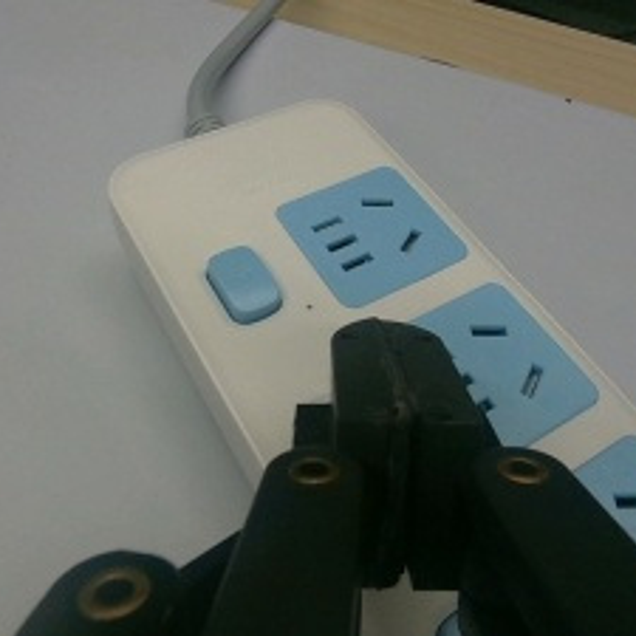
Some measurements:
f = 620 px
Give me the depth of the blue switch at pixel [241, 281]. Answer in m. 0.129 metres
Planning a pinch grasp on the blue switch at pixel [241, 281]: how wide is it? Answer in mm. 12 millimetres
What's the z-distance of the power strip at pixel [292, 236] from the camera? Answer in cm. 13.9 centimetres
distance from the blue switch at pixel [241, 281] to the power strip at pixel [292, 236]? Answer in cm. 1.8 centimetres
